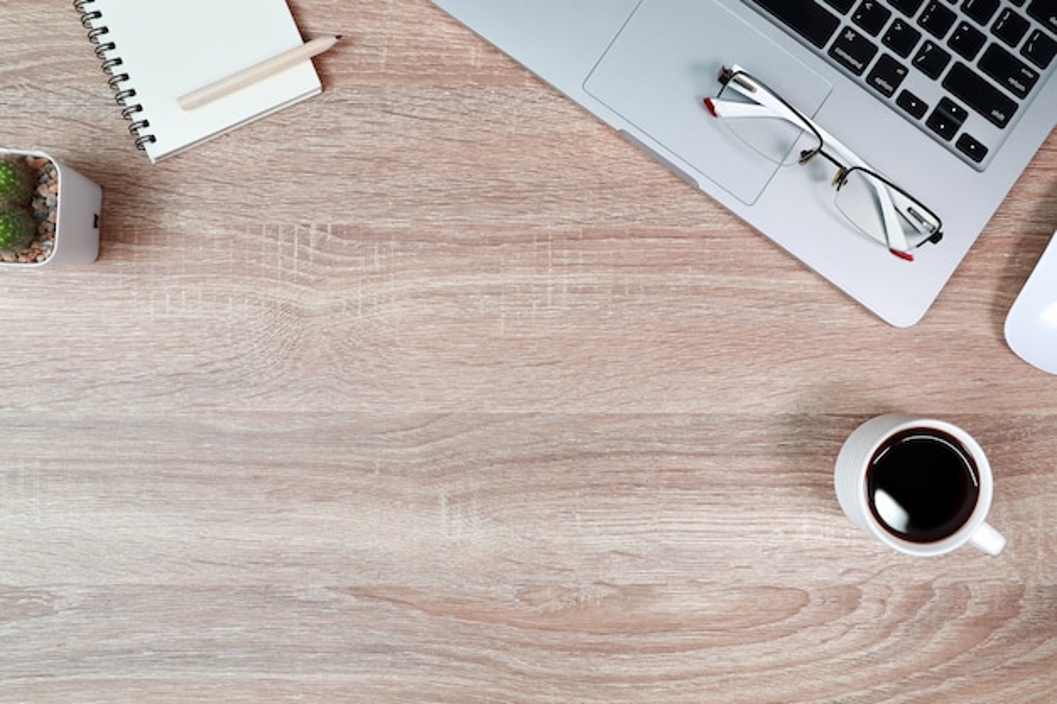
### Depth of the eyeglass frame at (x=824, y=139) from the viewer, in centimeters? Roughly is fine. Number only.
74

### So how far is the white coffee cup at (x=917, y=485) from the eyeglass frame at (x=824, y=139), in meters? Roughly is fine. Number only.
0.19

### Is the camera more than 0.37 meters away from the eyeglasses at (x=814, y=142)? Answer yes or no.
yes

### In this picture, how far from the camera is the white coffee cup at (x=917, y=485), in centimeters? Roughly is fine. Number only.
74

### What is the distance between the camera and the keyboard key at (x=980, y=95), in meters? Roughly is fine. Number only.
0.73

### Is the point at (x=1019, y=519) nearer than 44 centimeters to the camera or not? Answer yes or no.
no

